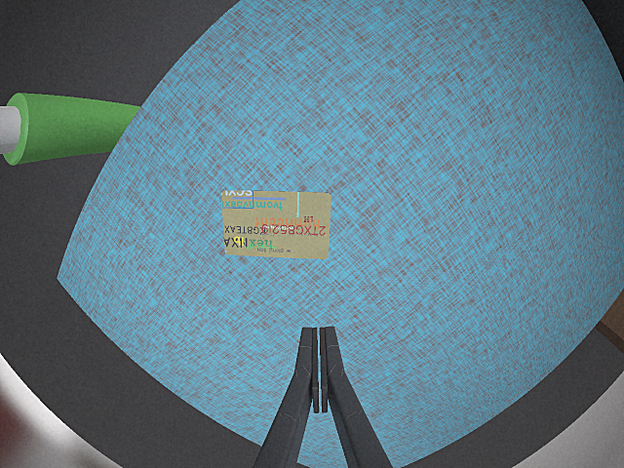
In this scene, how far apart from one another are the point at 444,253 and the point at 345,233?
90mm

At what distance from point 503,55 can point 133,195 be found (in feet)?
1.168

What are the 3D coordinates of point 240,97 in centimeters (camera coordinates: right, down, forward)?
(-5.4, -10.3, 18.2)

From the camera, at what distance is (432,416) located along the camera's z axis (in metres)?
0.290

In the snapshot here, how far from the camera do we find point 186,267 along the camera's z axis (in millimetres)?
225

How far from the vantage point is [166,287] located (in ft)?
0.763

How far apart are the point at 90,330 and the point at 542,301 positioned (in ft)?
6.603

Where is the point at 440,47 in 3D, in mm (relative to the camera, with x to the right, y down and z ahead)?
(103, -149, 164)

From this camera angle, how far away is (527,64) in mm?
159

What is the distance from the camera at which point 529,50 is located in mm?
154

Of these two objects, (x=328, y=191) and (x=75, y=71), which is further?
(x=75, y=71)

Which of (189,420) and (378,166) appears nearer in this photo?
(378,166)

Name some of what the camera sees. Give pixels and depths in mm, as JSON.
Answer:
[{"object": "card", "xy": [276, 223], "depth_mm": 210}]

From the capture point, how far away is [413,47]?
166mm

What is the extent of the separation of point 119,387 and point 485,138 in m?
2.285

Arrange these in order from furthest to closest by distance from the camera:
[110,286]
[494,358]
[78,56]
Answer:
[78,56]
[494,358]
[110,286]

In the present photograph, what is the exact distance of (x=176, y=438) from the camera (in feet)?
5.073

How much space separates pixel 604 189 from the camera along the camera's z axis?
18.8 centimetres
